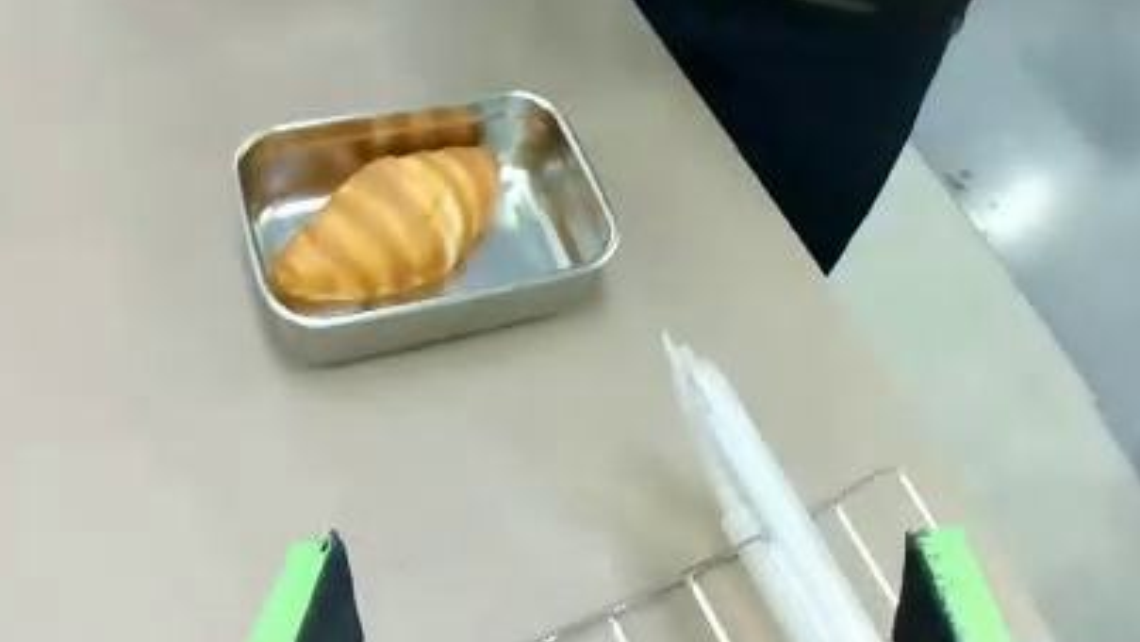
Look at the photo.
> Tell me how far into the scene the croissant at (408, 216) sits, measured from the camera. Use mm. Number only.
527
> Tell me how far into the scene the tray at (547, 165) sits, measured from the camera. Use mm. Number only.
593
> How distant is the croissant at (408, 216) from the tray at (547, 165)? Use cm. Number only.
10.2
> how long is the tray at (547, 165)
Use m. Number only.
0.194
